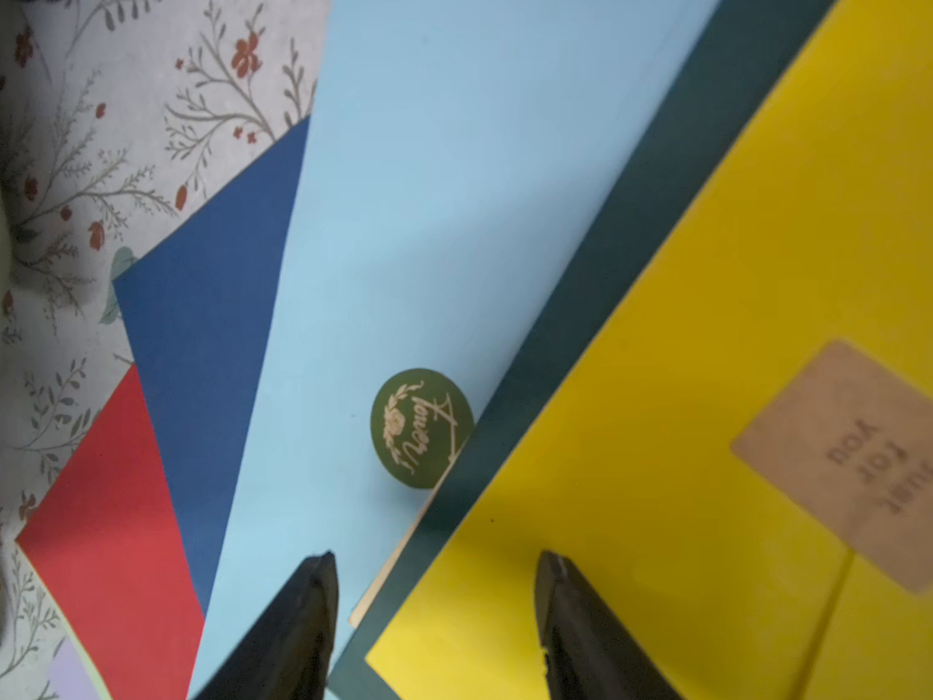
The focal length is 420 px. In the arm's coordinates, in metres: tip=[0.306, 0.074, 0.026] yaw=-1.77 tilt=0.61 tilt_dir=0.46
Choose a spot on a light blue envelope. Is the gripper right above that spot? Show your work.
Light blue envelope: at (425, 206)
Where the gripper would land: (459, 556)
Error right in the image ≈ -0.009 m
Error up in the image ≈ 0.086 m
Image right, in the arm's axes = (cos(yaw), sin(yaw)) = (cos(-1.77), sin(-1.77)) = (-0.198, -0.980)
Image up, in the arm's axes = (-sin(yaw), cos(yaw)) = (0.980, -0.198)
Move = error right × image right + error up × image up = -0.009 × (-0.198, -0.980) + 0.086 × (0.980, -0.198) = (0.086, -0.008) m
New position = tip + move = (0.306, 0.074) + (0.086, -0.008) = (0.392, 0.066) m
Length of the move = √(0.086² + (-0.008)²) = 0.086 m
Lined up (within 0.02 m)? 0.086 ≥ 0.02, so no
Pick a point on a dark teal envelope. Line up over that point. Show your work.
Dark teal envelope: at (605, 271)
Where the gripper would land: (459, 556)
Error right in the image ≈ 0.035 m
Error up in the image ≈ 0.067 m
Image right, in the arm's axes = (cos(yaw), sin(yaw)) = (cos(-1.77), sin(-1.77)) = (-0.198, -0.980)
Image up, in the arm's axes = (-sin(yaw), cos(yaw)) = (0.980, -0.198)
Move = error right × image right + error up × image up = 0.035 × (-0.198, -0.980) + 0.067 × (0.980, -0.198) = (0.059, -0.048) m
New position = tip + move = (0.306, 0.074) + (0.059, -0.048) = (0.365, 0.026) m
Length of the move = √(0.059² + (-0.048)²) = 0.076 m
Already lined up (within 0.02 m)? 0.076 ≥ 0.02, so no
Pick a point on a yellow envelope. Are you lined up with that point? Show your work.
Yellow envelope: at (748, 303)
Where the gripper would land: (459, 556)
Error right in the image ≈ 0.061 m
Error up in the image ≈ 0.059 m
Image right, in the arm's axes = (cos(yaw), sin(yaw)) = (cos(-1.77), sin(-1.77)) = (-0.198, -0.980)
Image up, in the arm's axes = (-sin(yaw), cos(yaw)) = (0.980, -0.198)
Move = error right × image right + error up × image up = 0.061 × (-0.198, -0.980) + 0.059 × (0.980, -0.198) = (0.046, -0.071) m
New position = tip + move = (0.306, 0.074) + (0.046, -0.071) = (0.352, 0.003) m
Length of the move = √(0.046² + (-0.071)²) = 0.085 m
Lined up (within 0.02 m)? 0.085 ≥ 0.02, so no
